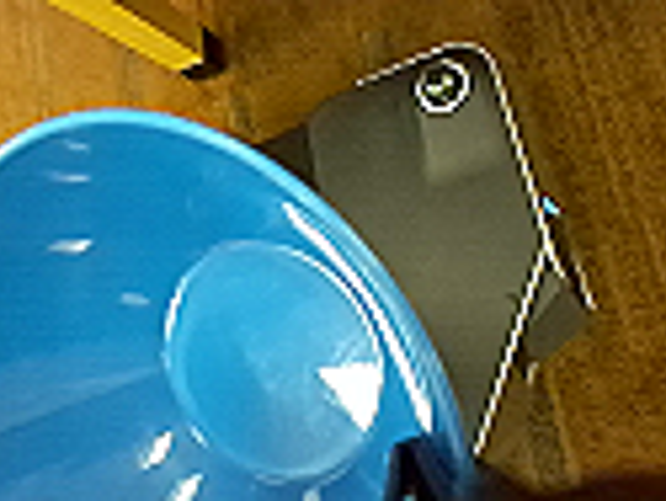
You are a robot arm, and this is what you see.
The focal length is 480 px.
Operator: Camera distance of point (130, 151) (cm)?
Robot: roughly 14.8cm
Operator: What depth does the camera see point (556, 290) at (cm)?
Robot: roughly 43.9cm
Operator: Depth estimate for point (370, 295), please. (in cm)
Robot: roughly 12.0cm
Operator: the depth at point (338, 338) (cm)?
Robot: roughly 17.5cm
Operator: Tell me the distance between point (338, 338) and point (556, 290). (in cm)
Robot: roughly 33.5cm
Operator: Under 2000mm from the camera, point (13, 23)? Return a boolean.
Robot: true
